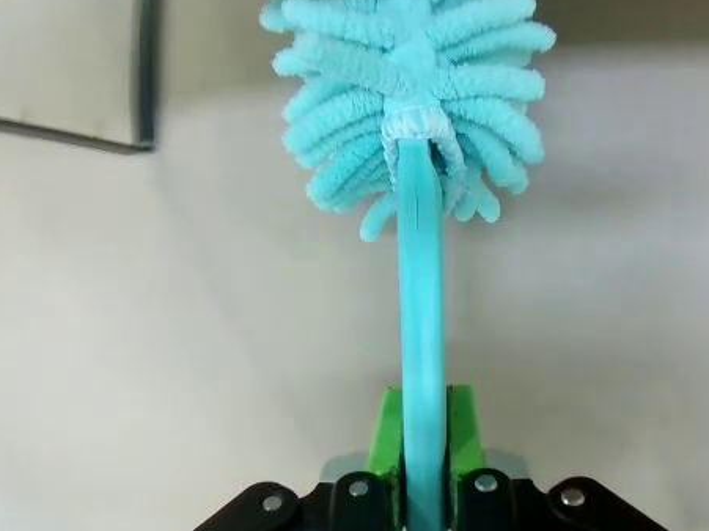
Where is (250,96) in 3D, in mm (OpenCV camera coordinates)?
(-44, -71, 230)

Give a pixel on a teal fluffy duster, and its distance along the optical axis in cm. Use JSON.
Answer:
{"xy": [403, 54], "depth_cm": 11.6}

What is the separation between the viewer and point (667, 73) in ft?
0.596

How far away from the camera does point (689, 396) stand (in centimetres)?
18.7

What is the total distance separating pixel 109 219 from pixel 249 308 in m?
0.086

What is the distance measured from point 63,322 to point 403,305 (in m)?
0.220

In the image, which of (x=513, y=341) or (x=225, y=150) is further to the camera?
(x=225, y=150)

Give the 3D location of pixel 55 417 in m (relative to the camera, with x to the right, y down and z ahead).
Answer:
(-0.165, 0.083, 0.276)

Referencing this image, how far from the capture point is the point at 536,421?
0.671 ft

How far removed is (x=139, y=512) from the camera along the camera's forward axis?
0.865 ft

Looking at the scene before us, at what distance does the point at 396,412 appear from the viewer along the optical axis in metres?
0.130

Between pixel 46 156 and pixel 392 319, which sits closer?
pixel 392 319

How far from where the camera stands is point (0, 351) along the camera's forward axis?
0.286m

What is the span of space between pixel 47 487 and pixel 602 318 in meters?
0.309

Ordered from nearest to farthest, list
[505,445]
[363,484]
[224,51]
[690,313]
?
[363,484] → [690,313] → [505,445] → [224,51]

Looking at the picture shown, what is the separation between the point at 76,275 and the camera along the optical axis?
0.862 ft

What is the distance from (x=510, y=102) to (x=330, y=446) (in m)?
0.162

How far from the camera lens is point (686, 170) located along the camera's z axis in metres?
0.182
